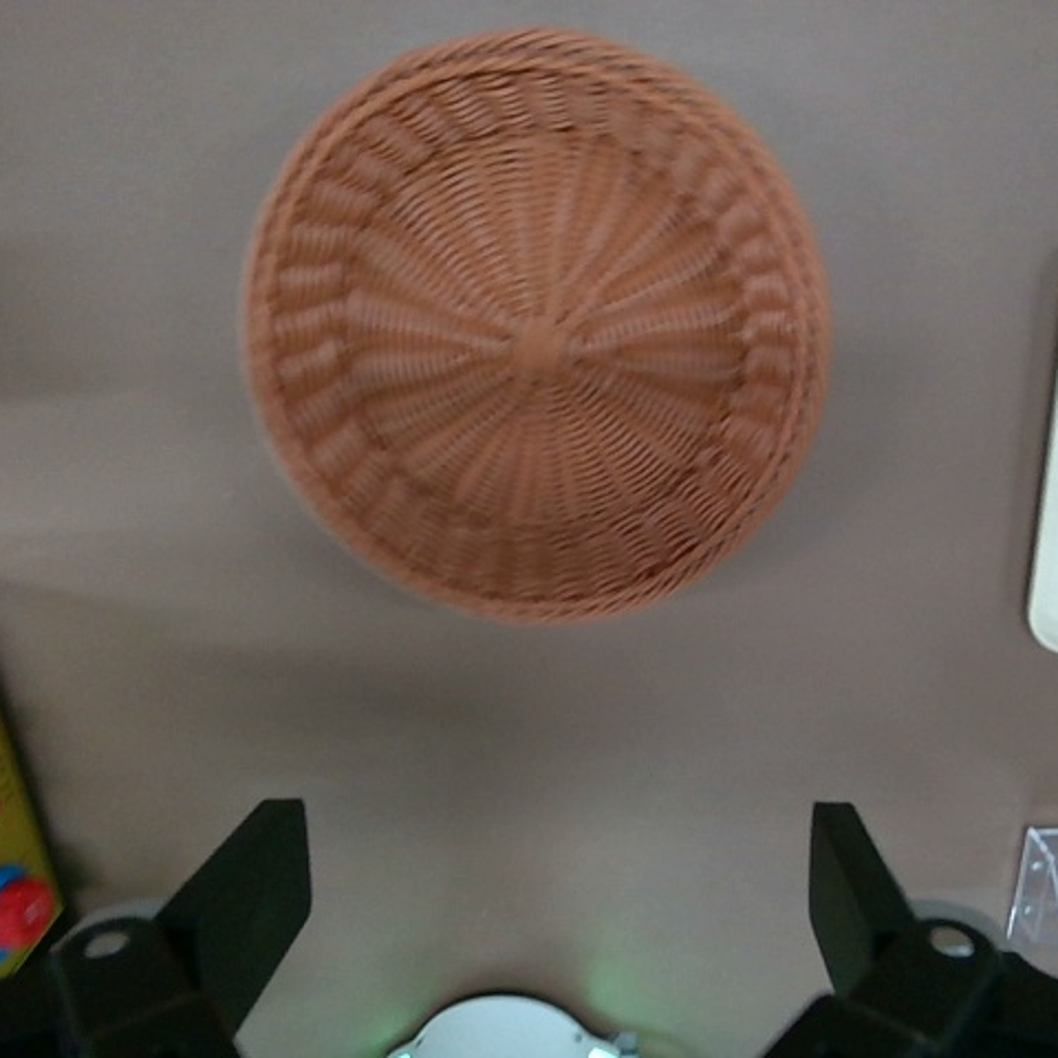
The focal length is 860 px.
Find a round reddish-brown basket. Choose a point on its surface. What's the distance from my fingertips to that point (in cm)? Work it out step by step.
Where the fingertips would meet: pixel (566, 814), depth ≈ 16.3 cm
Round reddish-brown basket: pixel (538, 307), depth ≈ 46.2 cm
Ahead = object depth - fingertip depth = 46.2 - 16.3 = 29.9 cm
Right of the fingertips ≈ -3.7 cm
Down from the fingertips ≈ -17.8 cm
Straight-line distance = √(ahead² + right² + down²) = √(29.9² + (-3.7)² + (-17.8)²) = 35.0 cm
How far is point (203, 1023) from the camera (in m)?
0.09
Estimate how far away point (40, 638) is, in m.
0.54
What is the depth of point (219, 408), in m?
0.49
